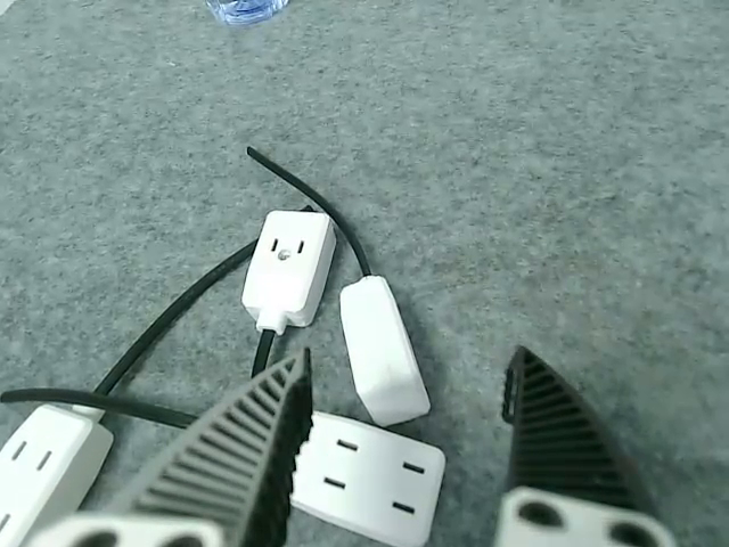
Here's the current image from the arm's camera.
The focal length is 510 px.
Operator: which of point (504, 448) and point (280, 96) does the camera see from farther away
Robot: point (280, 96)
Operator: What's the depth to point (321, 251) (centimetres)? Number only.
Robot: 21.6
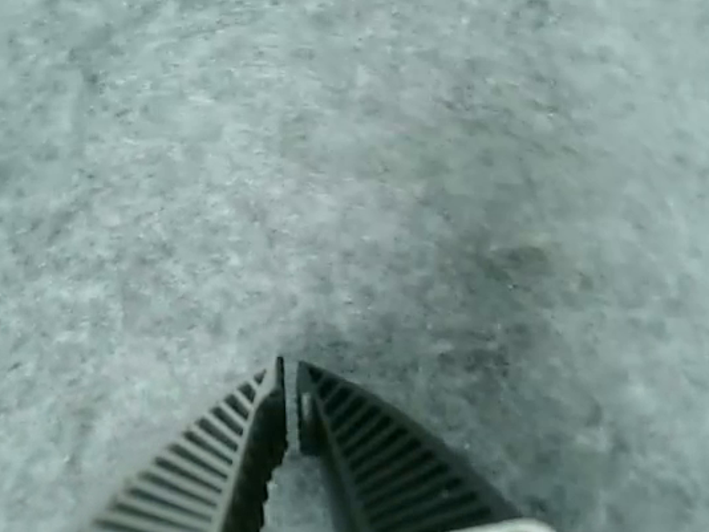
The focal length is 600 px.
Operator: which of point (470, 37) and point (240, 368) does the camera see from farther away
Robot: point (470, 37)
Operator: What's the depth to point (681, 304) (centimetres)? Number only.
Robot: 16.1
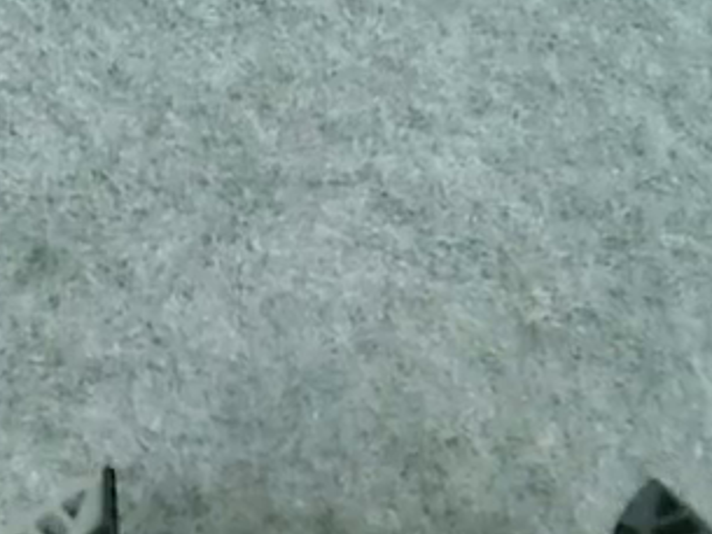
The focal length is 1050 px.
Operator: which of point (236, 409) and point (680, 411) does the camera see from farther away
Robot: point (680, 411)
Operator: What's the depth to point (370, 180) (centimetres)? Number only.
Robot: 21.5
